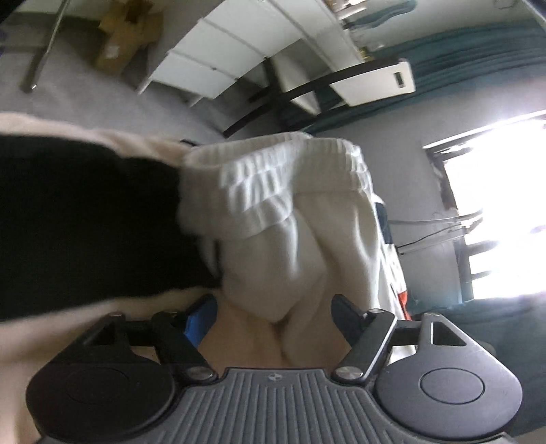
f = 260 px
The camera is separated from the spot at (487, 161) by 125.0 centimetres.
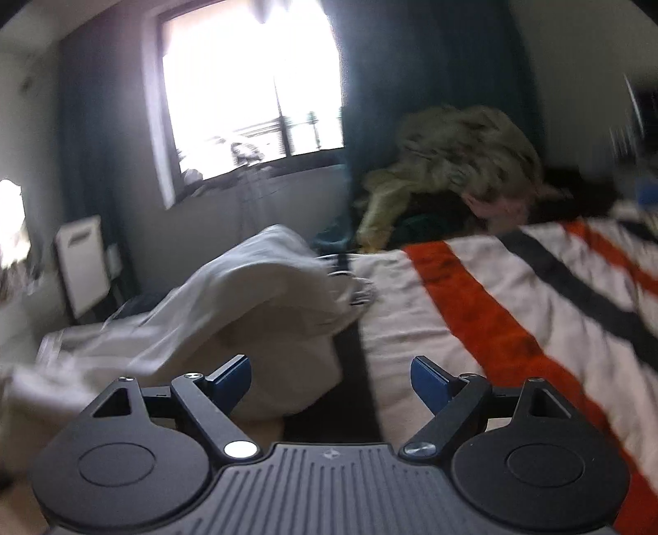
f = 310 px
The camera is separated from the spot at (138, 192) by 151.0 centimetres.
